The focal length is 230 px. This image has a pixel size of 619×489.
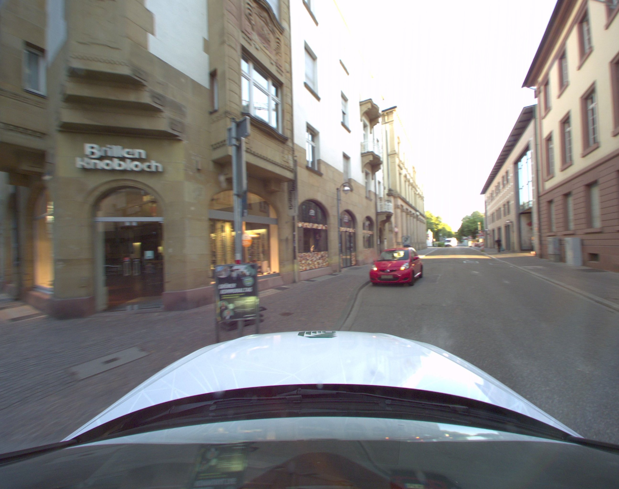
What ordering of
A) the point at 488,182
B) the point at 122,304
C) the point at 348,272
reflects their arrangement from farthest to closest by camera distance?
1. the point at 488,182
2. the point at 348,272
3. the point at 122,304

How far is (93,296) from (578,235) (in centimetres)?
2048

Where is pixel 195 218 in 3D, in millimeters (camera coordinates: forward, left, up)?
(5996, 3067, 633)

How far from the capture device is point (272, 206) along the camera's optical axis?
8855 millimetres

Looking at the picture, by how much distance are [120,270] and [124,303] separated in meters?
1.47

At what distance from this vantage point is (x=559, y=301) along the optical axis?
5.87 meters

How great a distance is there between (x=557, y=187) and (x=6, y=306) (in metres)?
25.9

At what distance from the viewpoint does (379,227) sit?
2035 centimetres

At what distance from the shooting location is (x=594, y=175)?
1067 centimetres

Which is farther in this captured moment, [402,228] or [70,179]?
[402,228]

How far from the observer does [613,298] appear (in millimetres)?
5766

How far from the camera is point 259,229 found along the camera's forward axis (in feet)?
33.0

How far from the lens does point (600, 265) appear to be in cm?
1040

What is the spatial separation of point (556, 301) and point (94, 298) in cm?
1127

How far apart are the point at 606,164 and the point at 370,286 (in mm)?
11320

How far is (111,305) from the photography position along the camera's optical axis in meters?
6.28

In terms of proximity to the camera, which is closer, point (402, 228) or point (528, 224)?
point (528, 224)

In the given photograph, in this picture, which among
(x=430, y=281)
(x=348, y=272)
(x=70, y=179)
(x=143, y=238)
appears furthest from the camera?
(x=143, y=238)

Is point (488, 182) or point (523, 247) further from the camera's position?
point (488, 182)

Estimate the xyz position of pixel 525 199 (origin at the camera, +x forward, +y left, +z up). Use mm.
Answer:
(22464, -20561, 4155)

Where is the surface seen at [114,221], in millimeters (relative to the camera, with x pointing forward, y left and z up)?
(5677, 4897, 521)

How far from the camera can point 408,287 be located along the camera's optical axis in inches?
326

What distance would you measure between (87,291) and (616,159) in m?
18.1
